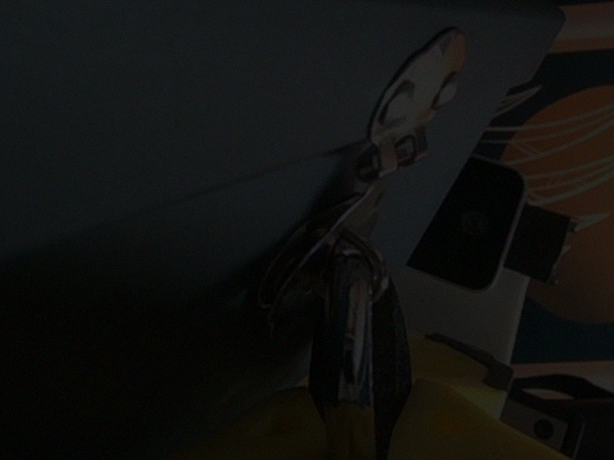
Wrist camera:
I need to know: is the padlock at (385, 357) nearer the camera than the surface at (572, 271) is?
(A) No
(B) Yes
B
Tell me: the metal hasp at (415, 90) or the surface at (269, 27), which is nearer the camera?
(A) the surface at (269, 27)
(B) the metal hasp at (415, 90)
A
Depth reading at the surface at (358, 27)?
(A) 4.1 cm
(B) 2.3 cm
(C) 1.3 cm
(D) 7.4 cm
D
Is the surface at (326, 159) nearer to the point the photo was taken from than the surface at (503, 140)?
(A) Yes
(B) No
A
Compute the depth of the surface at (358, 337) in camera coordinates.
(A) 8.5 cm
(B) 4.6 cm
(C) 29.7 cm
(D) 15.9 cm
A
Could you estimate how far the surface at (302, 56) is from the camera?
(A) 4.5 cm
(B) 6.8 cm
B
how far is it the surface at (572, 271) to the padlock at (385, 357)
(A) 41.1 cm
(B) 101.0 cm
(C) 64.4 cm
C
